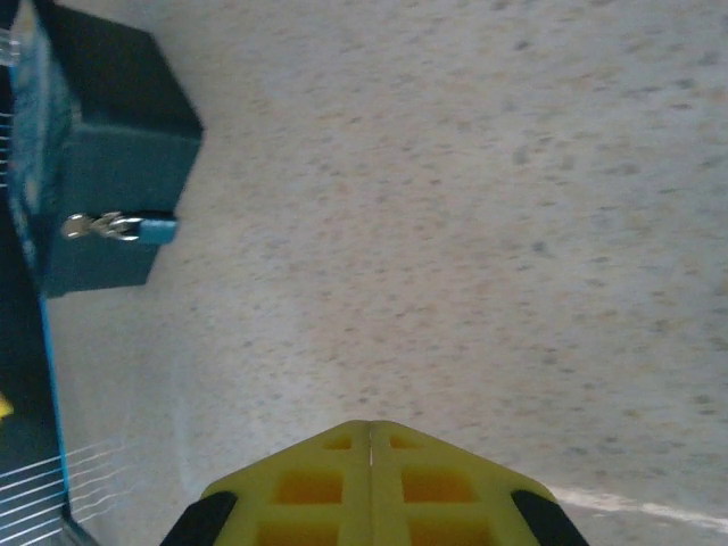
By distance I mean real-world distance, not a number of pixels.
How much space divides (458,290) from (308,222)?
0.093m

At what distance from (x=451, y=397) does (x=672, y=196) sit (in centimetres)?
10.4

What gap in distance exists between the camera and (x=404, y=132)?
0.183 metres

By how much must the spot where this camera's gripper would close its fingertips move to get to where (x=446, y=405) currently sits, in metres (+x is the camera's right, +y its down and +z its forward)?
(0.031, 0.017, 0.088)

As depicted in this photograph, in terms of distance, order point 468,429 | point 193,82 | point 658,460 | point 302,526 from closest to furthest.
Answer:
point 302,526 < point 658,460 < point 468,429 < point 193,82

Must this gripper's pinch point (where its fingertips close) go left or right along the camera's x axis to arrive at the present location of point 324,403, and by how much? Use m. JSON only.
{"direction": "left", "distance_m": 0.023}

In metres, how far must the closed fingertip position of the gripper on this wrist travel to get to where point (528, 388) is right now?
0.085

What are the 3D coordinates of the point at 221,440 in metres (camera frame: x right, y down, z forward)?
(-0.102, 0.115, 0.313)

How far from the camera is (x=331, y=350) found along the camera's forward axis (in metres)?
0.225

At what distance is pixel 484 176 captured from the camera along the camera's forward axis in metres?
0.161

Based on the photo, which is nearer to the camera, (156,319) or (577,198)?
(577,198)

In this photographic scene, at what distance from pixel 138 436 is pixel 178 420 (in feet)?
0.324

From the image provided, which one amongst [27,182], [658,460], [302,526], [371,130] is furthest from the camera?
[27,182]

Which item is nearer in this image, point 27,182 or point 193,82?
point 193,82

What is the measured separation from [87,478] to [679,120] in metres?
0.694

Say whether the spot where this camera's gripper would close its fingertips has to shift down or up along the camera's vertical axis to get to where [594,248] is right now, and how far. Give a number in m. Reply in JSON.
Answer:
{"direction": "up", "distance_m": 0.044}

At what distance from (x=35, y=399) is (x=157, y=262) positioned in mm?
511

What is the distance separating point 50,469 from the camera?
2.249ft

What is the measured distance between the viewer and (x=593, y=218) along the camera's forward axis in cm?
13.8

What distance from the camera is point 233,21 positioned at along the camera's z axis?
0.258 m

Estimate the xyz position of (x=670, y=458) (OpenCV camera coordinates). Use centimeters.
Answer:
(8.9, 5.3, 12.9)

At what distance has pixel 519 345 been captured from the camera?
15.8 centimetres

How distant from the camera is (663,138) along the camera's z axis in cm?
12.3

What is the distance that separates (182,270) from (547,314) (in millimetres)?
268

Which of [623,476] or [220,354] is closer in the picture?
[623,476]

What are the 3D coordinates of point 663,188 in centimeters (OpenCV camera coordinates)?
(8.4, -2.5, 12.4)

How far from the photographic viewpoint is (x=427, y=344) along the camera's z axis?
0.185 metres
